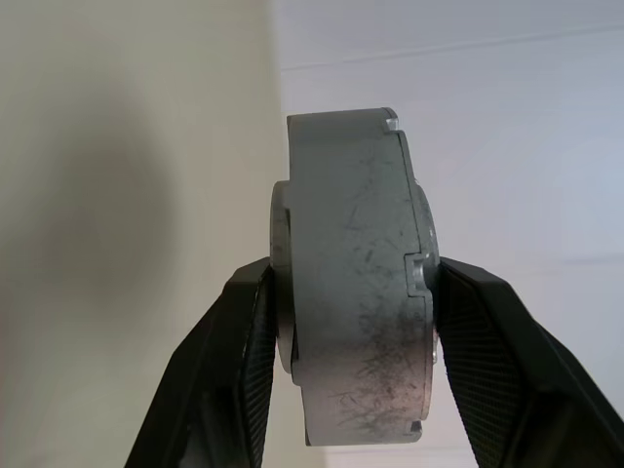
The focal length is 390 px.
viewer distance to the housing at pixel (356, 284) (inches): 3.2
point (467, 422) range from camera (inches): 3.2
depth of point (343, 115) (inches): 4.2
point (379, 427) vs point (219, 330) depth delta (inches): 0.9
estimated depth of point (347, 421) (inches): 3.6
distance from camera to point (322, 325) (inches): 3.2
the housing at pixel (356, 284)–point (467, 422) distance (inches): 1.5
